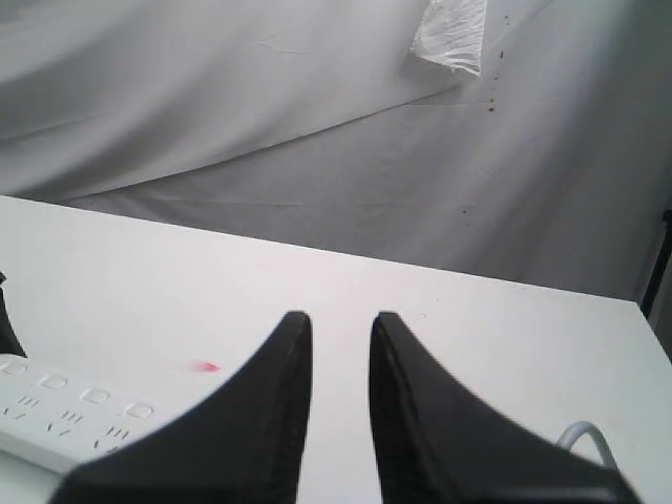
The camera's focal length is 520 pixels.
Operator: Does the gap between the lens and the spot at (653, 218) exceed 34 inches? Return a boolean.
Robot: True
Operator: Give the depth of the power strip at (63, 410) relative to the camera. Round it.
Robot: Estimated at 16 inches.
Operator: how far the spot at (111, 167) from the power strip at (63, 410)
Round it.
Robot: Estimated: 42 inches.
